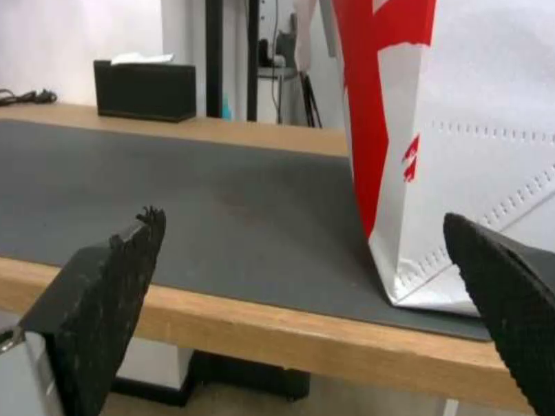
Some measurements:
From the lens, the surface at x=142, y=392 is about 1.260 metres away.
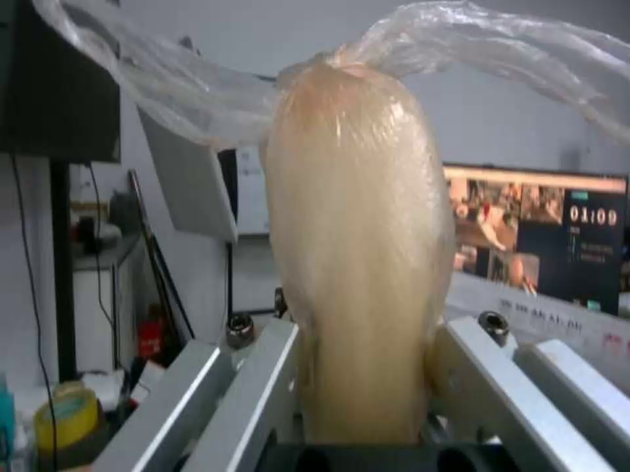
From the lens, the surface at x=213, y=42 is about 2.375 metres away.
